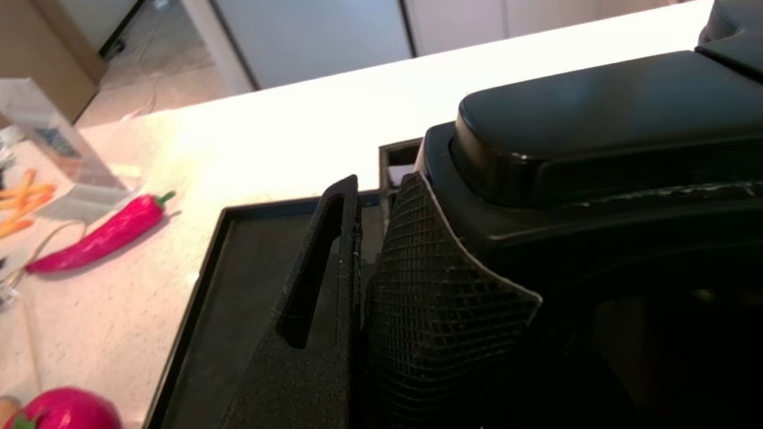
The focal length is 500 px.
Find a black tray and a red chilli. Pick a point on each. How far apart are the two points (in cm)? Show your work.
Black tray: pixel (261, 229), depth ≈ 46.8 cm
Red chilli: pixel (141, 214), depth ≈ 50.4 cm
Gap across the image ≈ 13.1 cm
Depth gap = 50.4 - 46.8 = 3.6 cm
Total distance = √(gap across the image² + depth gap²) = √(13.1² + 3.6²) = 13.6 cm
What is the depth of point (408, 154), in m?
0.353
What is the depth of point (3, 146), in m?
0.730
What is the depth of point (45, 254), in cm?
54.3
